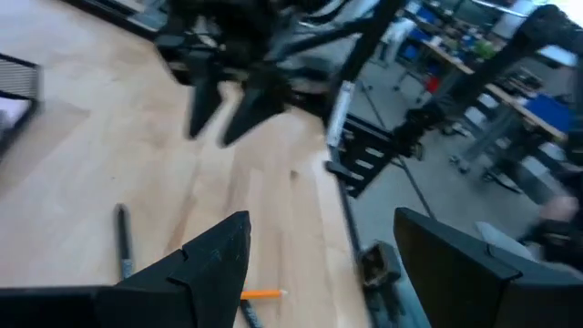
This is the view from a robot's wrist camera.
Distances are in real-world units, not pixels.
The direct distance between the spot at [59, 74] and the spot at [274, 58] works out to 316 millimeters.
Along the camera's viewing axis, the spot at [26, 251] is 223 millimeters out.
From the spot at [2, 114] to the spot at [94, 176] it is 104 millimeters.
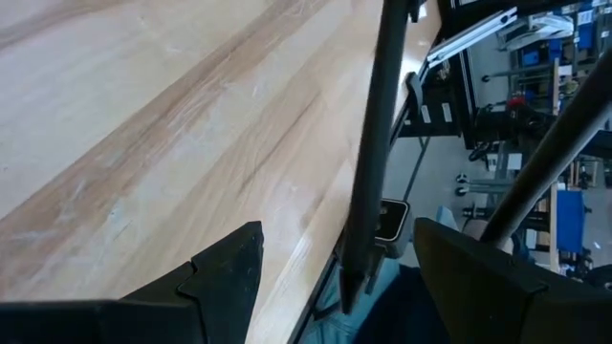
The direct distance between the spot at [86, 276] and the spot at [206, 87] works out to 106 millimeters.
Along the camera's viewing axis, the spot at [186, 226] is 161 millimeters out.
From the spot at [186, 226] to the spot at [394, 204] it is 184 millimeters.
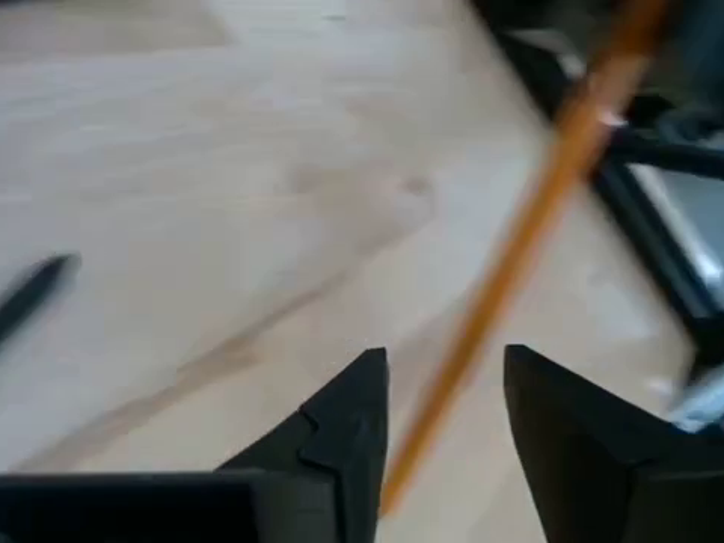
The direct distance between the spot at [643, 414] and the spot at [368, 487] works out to 43 millimeters.
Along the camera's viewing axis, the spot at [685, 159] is 391 millimeters out.
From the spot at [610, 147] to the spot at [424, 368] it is 316 millimeters.
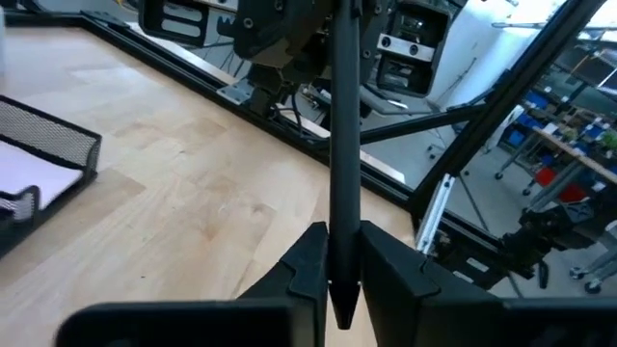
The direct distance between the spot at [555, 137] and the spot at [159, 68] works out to 5084 millimeters.
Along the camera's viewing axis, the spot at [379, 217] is 538 millimeters out.
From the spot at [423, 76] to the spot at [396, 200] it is 419 millimeters.
